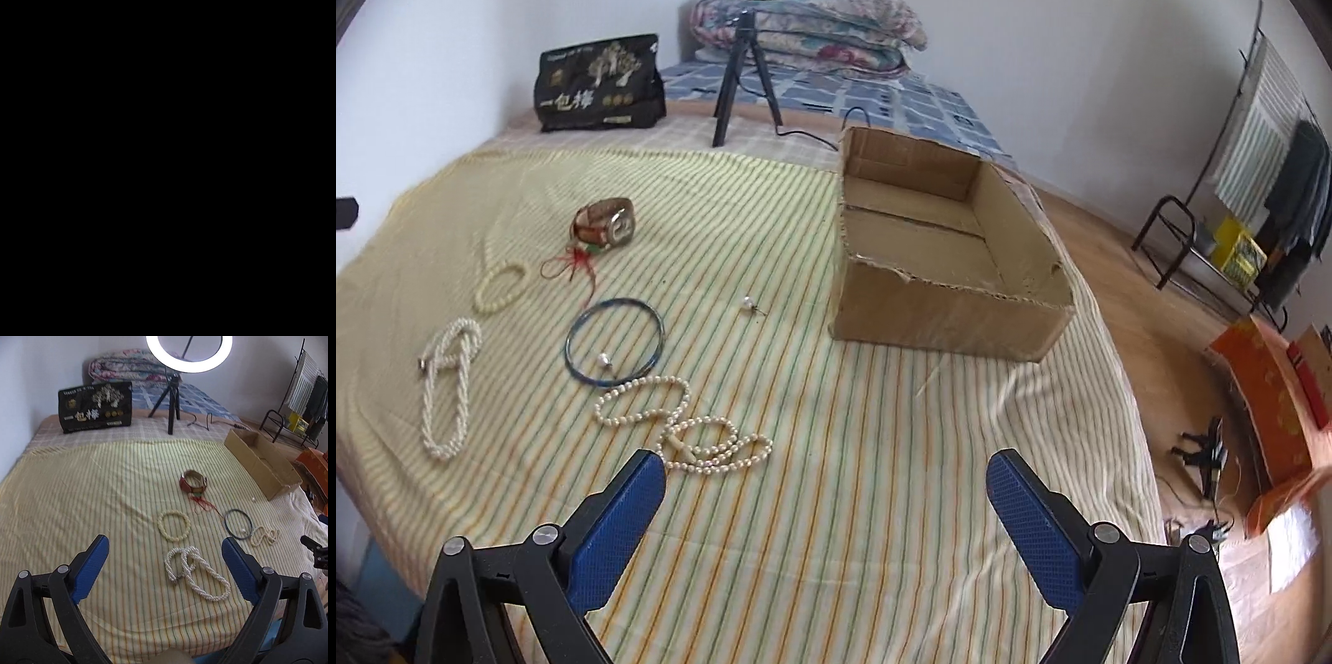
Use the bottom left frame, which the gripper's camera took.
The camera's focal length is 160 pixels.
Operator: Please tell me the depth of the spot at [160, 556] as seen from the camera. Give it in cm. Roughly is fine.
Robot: 23 centimeters
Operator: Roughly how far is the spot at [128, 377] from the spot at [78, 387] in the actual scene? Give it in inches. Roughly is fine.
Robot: 30 inches
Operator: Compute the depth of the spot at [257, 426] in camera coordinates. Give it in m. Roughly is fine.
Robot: 1.76 meters
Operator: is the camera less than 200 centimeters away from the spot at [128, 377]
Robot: Yes
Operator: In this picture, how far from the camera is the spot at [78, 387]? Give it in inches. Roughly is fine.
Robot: 12 inches
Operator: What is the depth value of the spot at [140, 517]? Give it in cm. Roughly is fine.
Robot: 26 centimeters
